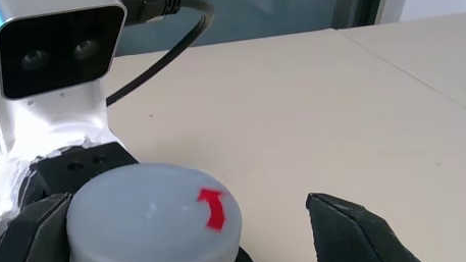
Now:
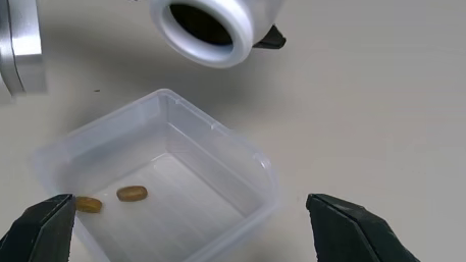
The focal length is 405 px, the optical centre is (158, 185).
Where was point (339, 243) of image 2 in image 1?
on the gripper
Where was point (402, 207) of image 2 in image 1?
out of view
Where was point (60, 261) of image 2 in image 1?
on the gripper
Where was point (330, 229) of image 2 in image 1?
on the gripper
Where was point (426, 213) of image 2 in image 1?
out of view
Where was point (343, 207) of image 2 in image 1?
on the gripper
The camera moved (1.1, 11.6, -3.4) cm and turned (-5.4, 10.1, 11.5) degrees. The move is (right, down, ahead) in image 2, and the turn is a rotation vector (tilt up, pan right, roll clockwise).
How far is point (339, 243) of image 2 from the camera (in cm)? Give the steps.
In image 1: it moves with the camera, so can't triangulate
Estimated depth ≈ 10.4 cm
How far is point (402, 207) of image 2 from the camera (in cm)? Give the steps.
In image 1: out of view, so can't triangulate
Estimated depth ≈ 22.3 cm
